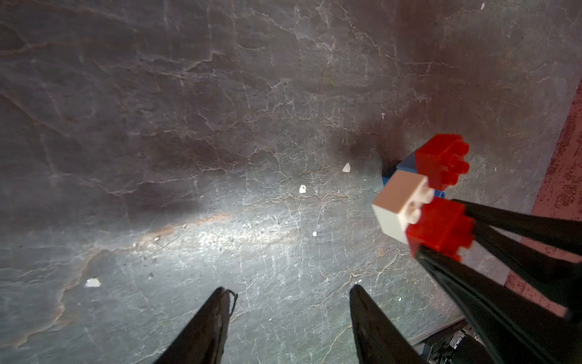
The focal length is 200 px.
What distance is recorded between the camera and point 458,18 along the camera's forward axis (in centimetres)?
21.5

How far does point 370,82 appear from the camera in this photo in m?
0.179

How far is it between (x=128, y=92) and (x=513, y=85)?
1.549 ft

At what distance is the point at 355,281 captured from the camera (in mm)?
228

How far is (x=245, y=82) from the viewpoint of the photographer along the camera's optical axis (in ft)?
0.431

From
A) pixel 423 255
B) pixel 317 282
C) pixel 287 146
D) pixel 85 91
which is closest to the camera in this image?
pixel 85 91

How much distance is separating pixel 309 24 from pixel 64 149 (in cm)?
15.8

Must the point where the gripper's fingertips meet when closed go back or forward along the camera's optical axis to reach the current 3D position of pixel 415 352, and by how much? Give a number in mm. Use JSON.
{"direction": "back", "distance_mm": 35}

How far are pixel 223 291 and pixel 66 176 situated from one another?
9.6cm

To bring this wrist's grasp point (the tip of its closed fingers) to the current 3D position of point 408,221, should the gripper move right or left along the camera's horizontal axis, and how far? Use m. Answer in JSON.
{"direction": "right", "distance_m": 0.073}

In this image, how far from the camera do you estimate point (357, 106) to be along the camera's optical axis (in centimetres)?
17.7

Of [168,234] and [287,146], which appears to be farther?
[287,146]

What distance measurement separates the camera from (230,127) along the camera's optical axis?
0.437ft

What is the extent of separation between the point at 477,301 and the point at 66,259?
213 millimetres

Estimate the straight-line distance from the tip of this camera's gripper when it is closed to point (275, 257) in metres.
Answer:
0.078

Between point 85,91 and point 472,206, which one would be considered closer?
point 85,91

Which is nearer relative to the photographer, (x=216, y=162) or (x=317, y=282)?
(x=216, y=162)

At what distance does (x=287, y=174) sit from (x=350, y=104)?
79 mm

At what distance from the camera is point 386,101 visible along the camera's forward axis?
0.192 meters

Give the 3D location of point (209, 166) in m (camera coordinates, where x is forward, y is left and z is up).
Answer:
(0.132, 0.052, 0.009)

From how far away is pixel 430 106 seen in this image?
0.736 feet

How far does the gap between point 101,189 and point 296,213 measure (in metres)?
0.125

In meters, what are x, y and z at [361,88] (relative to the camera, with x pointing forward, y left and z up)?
(0.176, -0.062, 0.075)

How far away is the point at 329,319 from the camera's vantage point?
0.222 metres

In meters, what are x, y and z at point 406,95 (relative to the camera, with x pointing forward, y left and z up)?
(0.203, -0.116, 0.080)

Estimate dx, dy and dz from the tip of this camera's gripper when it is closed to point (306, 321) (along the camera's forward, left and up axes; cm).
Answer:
(11.1, -1.7, -8.2)

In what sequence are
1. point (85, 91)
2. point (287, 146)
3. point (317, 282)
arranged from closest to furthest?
point (85, 91)
point (287, 146)
point (317, 282)
